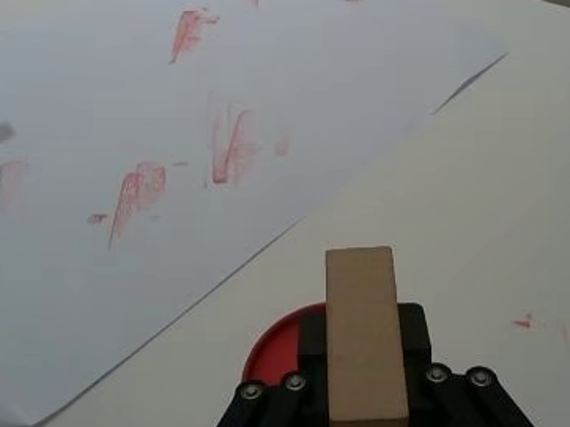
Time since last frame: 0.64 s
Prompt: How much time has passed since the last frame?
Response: 0.64 s

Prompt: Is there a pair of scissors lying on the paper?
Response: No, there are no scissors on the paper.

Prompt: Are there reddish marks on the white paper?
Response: Yes, there are several reddish marks on the paper.

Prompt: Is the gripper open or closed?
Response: Closed around a block

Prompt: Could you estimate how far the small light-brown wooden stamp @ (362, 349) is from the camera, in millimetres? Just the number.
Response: 147

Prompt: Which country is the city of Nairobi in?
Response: Nairobi is in Kenya.

